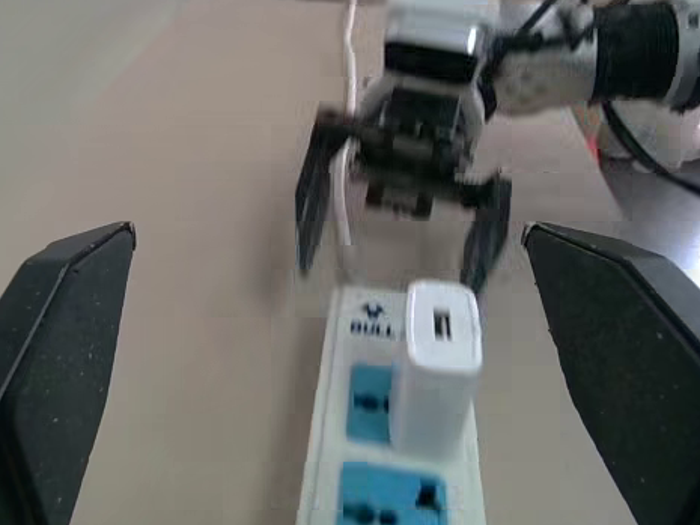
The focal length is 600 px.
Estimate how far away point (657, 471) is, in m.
0.069
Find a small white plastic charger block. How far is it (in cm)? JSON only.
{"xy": [440, 361], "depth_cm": 18.0}
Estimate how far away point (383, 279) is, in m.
0.323
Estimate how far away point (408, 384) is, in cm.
18.6
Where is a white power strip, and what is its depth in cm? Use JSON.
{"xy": [366, 321], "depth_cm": 24.9}
